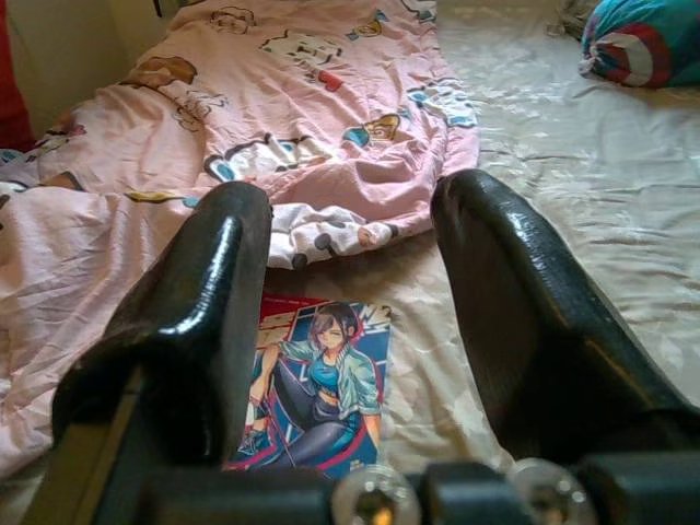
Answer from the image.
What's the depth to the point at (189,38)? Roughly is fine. 105 cm
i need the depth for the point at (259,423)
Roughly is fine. 37 cm
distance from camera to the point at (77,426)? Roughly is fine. 6 cm
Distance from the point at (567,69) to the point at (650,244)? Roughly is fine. 60 cm
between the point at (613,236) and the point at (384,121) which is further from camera The point at (384,121)
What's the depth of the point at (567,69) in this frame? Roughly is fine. 98 cm
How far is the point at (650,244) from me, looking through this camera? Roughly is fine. 56 cm
